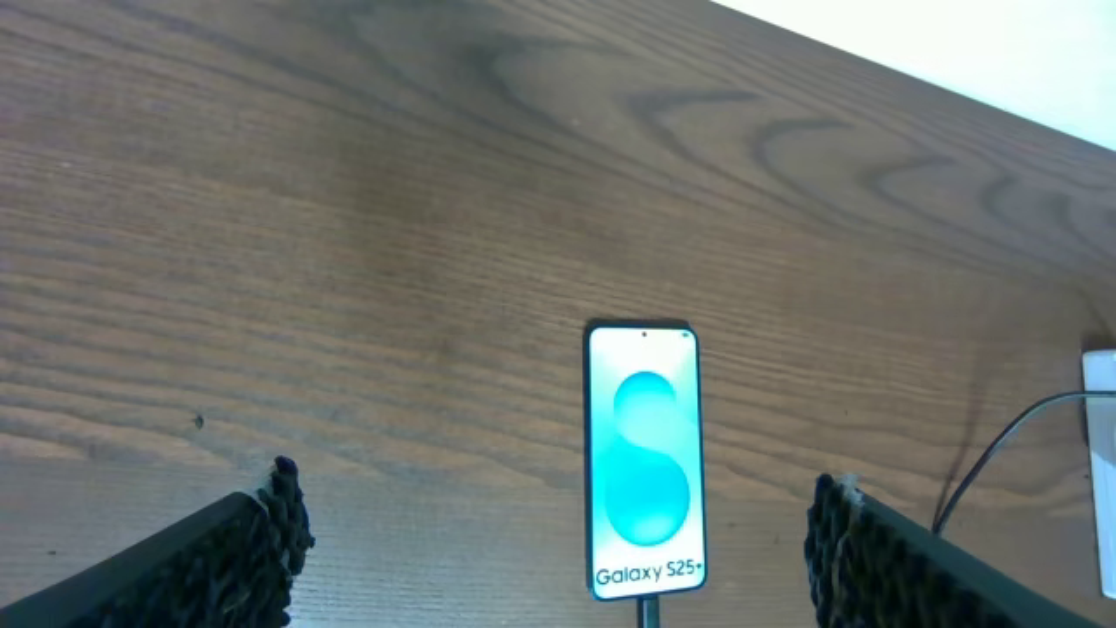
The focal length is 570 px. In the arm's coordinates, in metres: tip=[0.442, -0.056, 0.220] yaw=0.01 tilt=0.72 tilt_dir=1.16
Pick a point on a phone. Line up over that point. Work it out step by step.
Phone: at (646, 464)
Where the gripper would land: (416, 451)
Offset right in the image ≈ 0.131 m
Offset up in the image ≈ -0.007 m
Image right, in the arm's axes = (cos(yaw), sin(yaw)) = (cos(0.01), sin(0.01)) = (1.000, 0.010)
Image up, in the arm's axes = (-sin(yaw), cos(yaw)) = (-0.010, 1.000)
Move = offset right · image right + offset up · image up = 0.131 · (1.000, 0.010) + (-0.007) · (-0.010, 1.000) = (0.131, -0.006) m
Target = tip + move = (0.442, -0.056) + (0.131, -0.006) = (0.573, -0.062) m
Length of the move = √(0.131² + (-0.006)²) = 0.131 m
Already lined up (within 0.02 m)? 0.131 ≥ 0.02, so no
